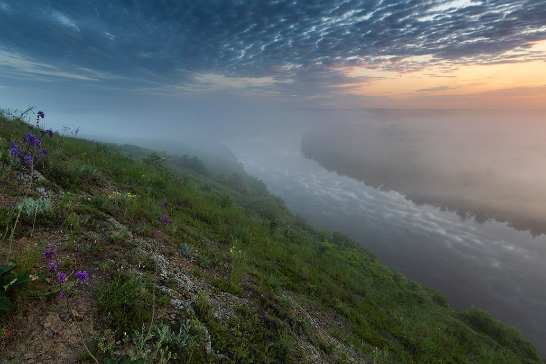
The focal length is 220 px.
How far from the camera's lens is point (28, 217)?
10.1ft

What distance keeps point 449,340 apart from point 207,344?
8324 millimetres

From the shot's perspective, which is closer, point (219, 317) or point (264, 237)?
point (219, 317)

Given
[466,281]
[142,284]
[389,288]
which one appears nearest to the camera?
[142,284]

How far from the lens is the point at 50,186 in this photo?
4.26 m

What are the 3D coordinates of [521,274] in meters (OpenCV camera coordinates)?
(48.33, 18.14, 47.32)

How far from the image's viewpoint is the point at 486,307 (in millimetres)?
38631

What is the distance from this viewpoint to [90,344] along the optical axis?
206cm

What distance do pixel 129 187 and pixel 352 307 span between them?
7.79m

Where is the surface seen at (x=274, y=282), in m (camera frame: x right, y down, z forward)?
(-0.01, 2.28, 5.01)

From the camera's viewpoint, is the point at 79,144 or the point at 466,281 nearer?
the point at 79,144

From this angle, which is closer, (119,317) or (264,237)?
(119,317)

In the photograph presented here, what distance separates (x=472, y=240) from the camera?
5801 centimetres

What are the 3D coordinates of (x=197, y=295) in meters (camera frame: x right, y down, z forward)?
(-1.22, 1.80, 3.42)

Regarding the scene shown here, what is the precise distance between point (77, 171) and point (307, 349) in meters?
6.59

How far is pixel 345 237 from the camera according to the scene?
35.8 metres

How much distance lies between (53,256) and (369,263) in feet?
78.3

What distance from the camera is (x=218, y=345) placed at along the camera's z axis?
2833 millimetres

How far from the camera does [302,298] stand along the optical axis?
5.62 m

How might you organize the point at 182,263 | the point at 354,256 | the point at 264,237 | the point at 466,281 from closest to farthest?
the point at 182,263 < the point at 264,237 < the point at 354,256 < the point at 466,281

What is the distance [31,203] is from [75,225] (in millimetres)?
664

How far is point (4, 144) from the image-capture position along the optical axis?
16.7ft

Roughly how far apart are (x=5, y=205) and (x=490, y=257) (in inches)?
2830
